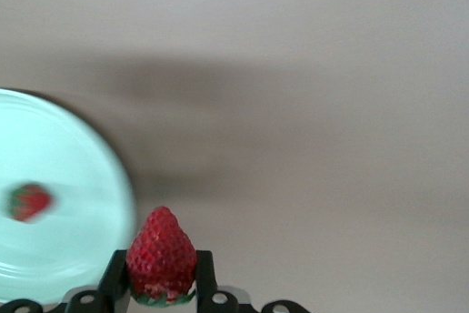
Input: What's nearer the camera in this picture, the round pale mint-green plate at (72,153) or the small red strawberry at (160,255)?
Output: the small red strawberry
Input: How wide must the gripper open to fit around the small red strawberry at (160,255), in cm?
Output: 2.9 centimeters
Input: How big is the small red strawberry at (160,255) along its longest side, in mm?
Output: 42 millimeters
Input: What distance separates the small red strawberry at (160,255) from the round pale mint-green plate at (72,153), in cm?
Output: 17.1 centimeters
